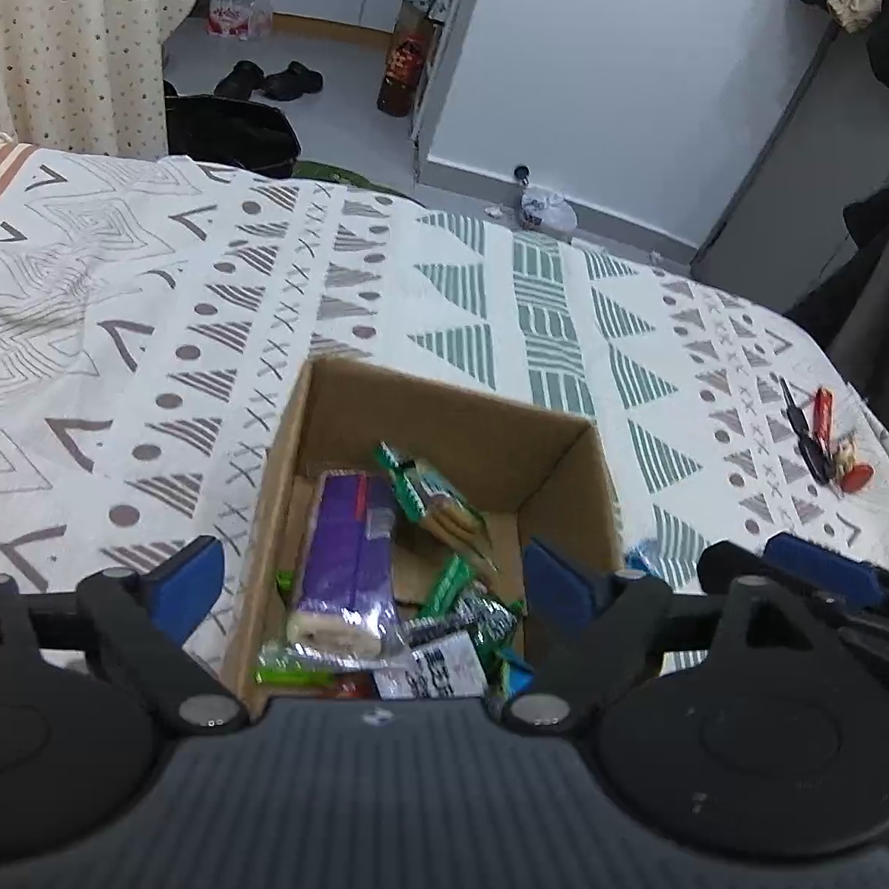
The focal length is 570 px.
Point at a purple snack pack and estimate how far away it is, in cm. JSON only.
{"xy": [343, 616], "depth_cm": 22.9}
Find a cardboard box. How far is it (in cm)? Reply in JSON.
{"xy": [533, 469], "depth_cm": 31.7}
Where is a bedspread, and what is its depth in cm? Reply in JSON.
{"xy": [60, 362], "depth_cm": 35.1}
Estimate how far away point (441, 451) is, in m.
0.313
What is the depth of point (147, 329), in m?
0.391
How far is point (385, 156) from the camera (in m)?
1.571
